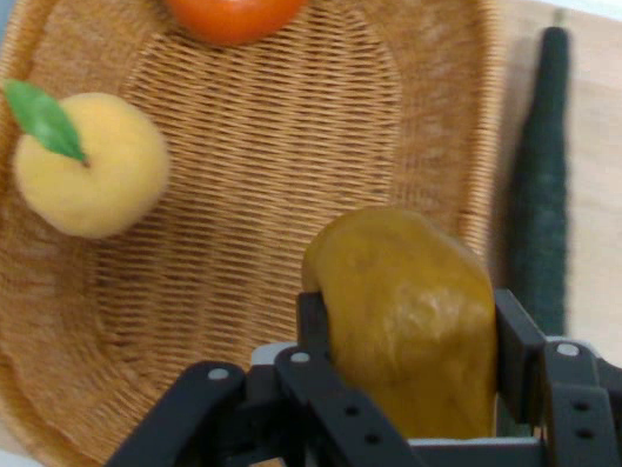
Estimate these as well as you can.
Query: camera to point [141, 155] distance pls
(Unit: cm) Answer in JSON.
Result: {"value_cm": 37.1}
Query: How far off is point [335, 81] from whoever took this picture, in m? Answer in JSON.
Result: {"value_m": 0.437}
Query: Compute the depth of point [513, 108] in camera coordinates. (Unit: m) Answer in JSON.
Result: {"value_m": 0.435}
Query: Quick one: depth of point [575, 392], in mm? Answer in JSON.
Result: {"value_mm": 123}
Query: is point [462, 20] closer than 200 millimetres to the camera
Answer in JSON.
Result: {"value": false}
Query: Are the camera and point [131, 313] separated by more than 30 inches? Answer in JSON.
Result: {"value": false}
